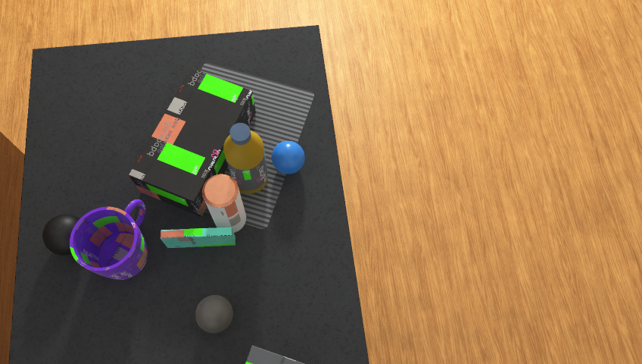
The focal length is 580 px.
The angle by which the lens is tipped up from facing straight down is 22 deg.
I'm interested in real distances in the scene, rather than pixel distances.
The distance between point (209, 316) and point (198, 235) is 0.13 meters.
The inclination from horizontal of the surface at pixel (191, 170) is 0 deg.
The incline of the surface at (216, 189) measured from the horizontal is 0 deg.
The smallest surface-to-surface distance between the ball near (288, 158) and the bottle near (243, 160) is 0.01 meters.
